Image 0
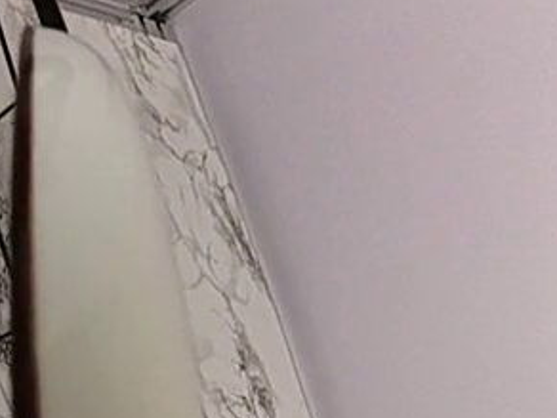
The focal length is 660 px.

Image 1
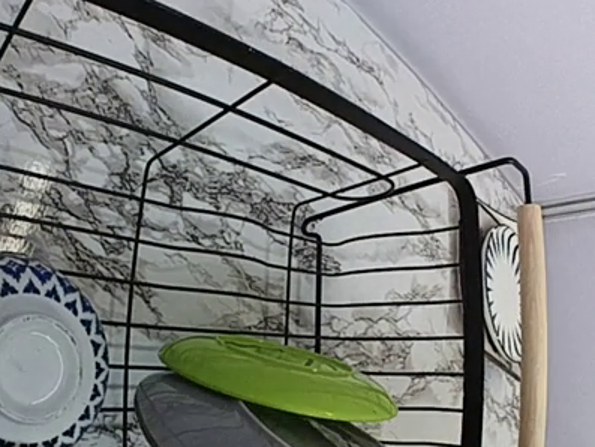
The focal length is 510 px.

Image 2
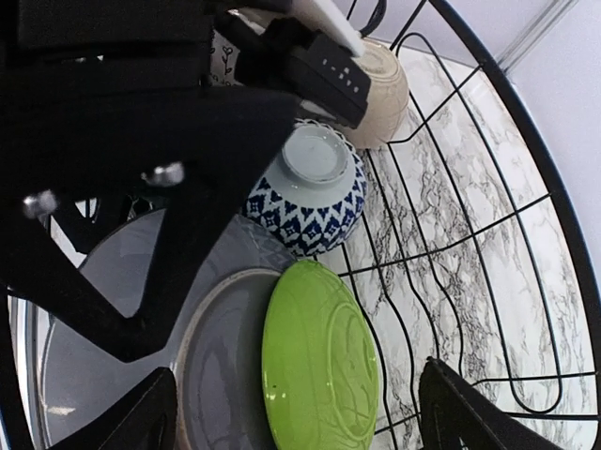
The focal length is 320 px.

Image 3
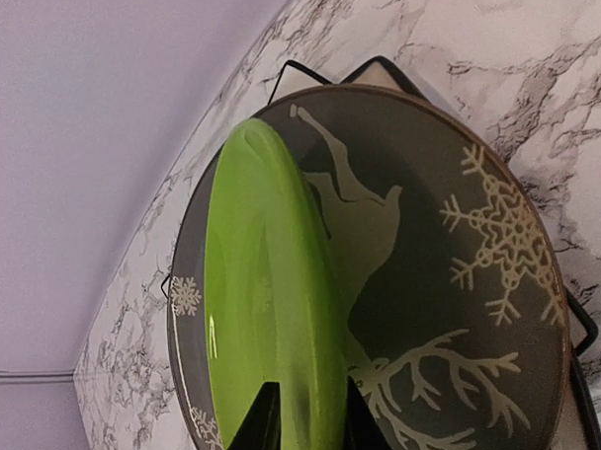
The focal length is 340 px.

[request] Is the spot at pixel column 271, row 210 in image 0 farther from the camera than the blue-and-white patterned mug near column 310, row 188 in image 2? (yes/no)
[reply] yes
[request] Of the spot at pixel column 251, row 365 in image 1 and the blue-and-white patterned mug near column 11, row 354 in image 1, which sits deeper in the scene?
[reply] the spot at pixel column 251, row 365 in image 1
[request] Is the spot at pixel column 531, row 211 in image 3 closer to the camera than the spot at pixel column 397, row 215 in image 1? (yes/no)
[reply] yes
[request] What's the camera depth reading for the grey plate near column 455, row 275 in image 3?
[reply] 9.5 cm
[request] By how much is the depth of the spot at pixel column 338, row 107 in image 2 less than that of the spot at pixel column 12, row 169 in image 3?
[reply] 15.7 cm
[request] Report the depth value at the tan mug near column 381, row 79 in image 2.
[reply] 25.3 cm
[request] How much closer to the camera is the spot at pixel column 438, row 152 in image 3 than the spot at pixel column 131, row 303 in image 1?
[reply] 22.0 cm
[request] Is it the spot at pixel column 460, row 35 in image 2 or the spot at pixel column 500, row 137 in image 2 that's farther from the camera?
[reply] the spot at pixel column 500, row 137 in image 2
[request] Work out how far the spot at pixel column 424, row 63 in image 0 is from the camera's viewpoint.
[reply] 62.6 cm
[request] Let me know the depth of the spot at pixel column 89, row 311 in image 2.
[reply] 6.3 cm
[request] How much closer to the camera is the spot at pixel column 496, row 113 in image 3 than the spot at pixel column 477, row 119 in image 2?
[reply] 26.9 cm
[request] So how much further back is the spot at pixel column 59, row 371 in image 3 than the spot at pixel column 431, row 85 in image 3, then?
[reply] 57.5 cm
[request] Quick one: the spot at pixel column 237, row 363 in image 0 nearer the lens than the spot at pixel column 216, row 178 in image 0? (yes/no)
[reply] yes
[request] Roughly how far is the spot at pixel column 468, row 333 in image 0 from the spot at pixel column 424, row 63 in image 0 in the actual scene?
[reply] 25.7 cm
